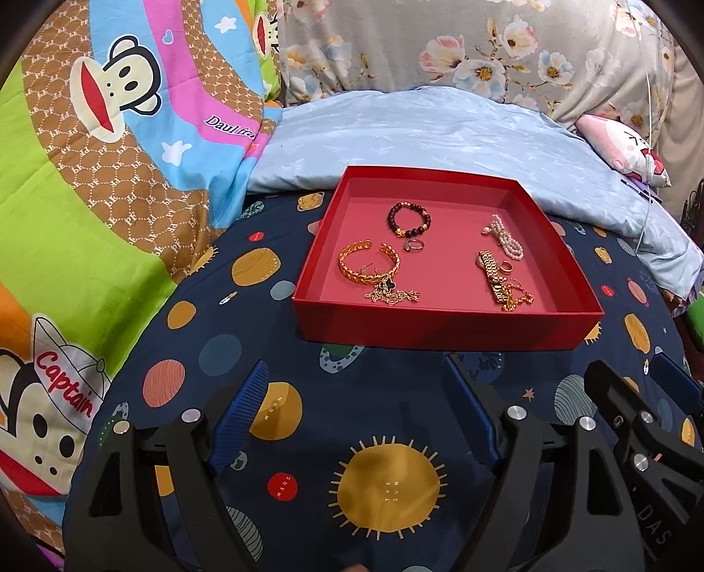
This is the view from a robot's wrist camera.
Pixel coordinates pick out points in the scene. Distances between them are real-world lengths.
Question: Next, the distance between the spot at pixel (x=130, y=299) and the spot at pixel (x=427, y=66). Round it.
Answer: 115 centimeters.

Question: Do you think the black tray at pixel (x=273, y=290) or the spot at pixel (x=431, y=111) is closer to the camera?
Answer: I don't see a black tray.

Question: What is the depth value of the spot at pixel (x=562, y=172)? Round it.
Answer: 40 centimeters.

